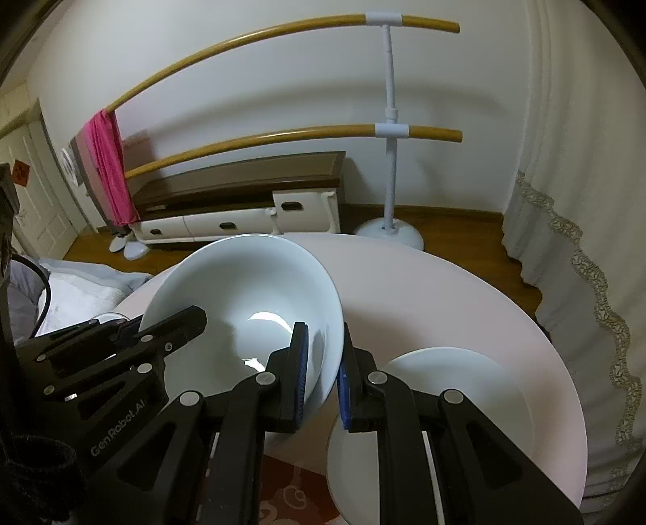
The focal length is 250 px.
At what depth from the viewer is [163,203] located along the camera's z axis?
1224 millimetres

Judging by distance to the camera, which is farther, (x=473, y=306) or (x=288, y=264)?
(x=473, y=306)

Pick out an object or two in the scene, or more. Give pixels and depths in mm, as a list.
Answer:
- white plate (477,388): 106 mm

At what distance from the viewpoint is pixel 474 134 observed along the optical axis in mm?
959

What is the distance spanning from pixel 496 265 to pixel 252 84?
154.1cm

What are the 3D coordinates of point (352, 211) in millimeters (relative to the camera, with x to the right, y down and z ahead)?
(192, -308, 1411)

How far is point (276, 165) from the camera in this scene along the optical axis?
1171mm

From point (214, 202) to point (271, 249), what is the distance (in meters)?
1.25

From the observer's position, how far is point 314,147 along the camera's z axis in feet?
3.96

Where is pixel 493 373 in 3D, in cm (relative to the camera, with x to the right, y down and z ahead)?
(9.6, 6.0, 10.3)

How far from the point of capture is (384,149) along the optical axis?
114.6cm

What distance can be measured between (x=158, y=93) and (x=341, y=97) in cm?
110.4

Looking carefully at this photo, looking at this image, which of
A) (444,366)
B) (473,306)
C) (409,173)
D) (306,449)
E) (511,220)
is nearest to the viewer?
(444,366)

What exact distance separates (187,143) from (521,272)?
199.9 centimetres

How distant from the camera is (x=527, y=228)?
2.763 ft

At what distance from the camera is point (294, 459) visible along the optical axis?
0.437 feet

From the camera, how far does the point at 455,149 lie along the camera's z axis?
105.3cm

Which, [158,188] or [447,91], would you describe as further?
[158,188]
